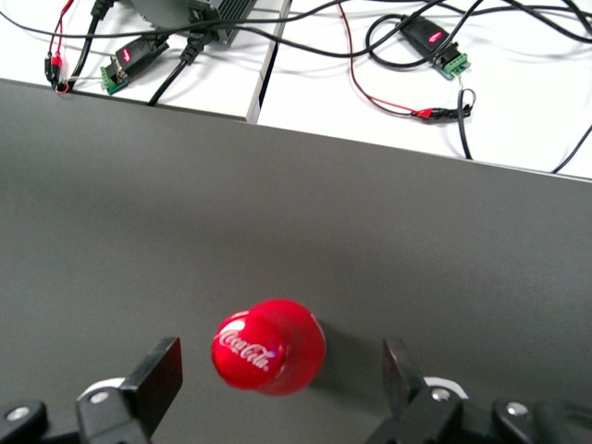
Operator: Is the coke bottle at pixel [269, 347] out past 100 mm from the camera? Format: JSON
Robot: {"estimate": true}
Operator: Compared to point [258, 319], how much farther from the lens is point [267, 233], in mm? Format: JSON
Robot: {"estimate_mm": 200}
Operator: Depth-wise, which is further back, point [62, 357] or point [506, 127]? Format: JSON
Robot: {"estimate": "point [506, 127]"}
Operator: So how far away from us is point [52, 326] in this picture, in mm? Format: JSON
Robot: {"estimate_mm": 320}
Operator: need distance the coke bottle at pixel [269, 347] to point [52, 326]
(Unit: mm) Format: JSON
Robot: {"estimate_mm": 291}
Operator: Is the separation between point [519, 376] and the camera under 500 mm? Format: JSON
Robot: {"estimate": true}
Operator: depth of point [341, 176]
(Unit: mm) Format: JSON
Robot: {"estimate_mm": 348}
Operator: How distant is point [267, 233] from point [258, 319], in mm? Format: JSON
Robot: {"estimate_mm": 202}
